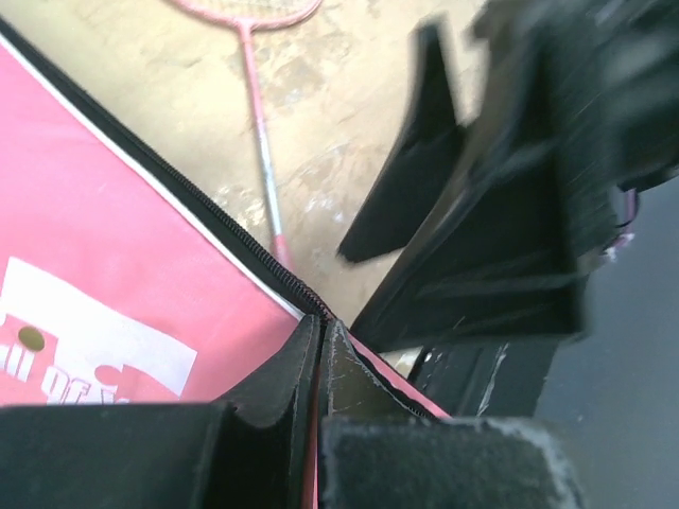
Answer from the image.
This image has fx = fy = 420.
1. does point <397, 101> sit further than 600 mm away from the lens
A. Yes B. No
B
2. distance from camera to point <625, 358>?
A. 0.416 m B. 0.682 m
A
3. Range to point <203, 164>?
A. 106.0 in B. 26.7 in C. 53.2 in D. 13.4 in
D
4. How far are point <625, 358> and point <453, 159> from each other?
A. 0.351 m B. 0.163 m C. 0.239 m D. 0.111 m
A
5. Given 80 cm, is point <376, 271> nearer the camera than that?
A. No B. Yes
B
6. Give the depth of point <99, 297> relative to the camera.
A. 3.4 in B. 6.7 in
B
